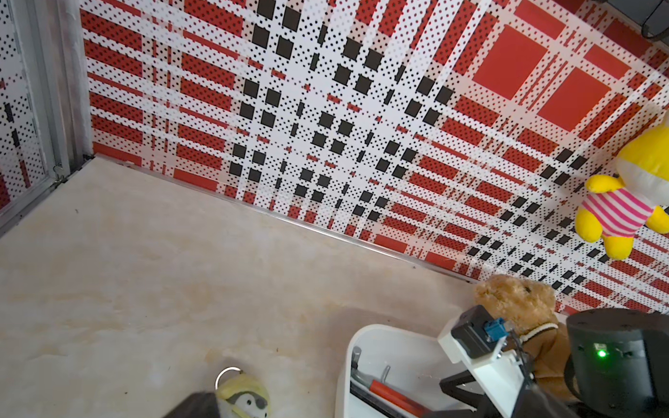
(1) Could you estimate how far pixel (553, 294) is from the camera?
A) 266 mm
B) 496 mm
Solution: B
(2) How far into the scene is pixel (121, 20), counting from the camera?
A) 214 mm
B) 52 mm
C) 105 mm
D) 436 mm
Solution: D
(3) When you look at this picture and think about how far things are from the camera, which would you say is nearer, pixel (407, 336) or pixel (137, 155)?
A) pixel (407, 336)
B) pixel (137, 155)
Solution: A
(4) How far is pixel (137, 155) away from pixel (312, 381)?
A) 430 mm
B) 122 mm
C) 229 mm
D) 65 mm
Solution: A
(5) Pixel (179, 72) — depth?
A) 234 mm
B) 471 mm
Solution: B
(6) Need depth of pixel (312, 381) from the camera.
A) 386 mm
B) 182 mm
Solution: A
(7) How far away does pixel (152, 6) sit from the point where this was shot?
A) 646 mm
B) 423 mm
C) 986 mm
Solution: B
